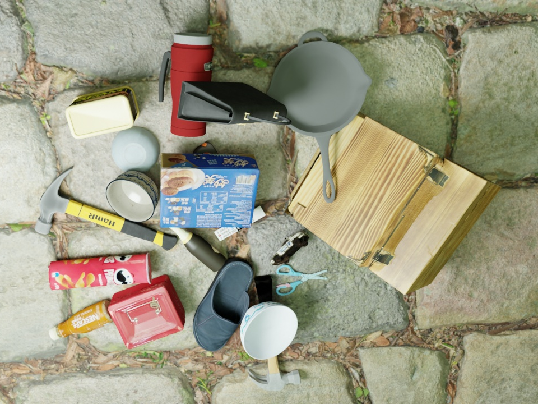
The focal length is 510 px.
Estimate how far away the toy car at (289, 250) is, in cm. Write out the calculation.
Opposite edges: (271, 264), (307, 233)
Real span across the line of sight ≈ 11.2 cm
Span in the image = √((307 - 271)² + (264 - 233)²) = 48 px
Depth = focal length · real span / span in the image = 510 · 11.2 / 48 = 119.0 cm
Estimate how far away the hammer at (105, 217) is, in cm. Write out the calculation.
Opposite edges: (37, 221), (177, 239)
Real span across the line of sight ≈ 32.5 cm
Span in the image = √((177 - 37)² + (239 - 221)²) = 141 px
Depth = focal length · real span / span in the image = 510 · 32.5 / 141 = 117.6 cm
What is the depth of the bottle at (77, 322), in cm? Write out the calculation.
Opposite edges: (49, 336), (107, 310)
Real span across the line of sight ≈ 15.5 cm
Span in the image = √((107 - 49)² + (336 - 310)²) = 64 px
Depth = focal length · real span / span in the image = 510 · 15.5 / 64 = 123.5 cm
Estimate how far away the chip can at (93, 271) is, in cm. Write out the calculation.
Opposite edges: (48, 275), (151, 267)
Real span across the line of sight ≈ 24.0 cm
Span in the image = √((151 - 48)² + (275 - 267)²) = 103 px
Depth = focal length · real span / span in the image = 510 · 24.0 / 103 = 118.8 cm
